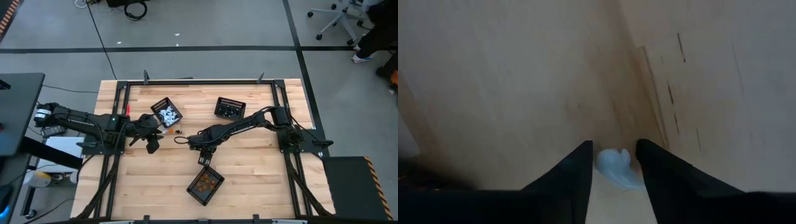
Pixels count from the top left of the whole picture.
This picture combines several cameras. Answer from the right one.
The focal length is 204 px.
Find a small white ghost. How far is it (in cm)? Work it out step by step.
Location: (615, 167)
Endpoints: (601, 151), (644, 186)
Apparent span = sqrt((644 - 601)**2 + (186 - 151)**2) = 55 px
Actual span ~ 2.6 cm
Depth = focal length * actual span / apparent span = 204 * 2.6 / 55 = 9.6 cm
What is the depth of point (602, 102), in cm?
9.2
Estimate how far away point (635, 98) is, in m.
0.091
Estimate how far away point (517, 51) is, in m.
0.089
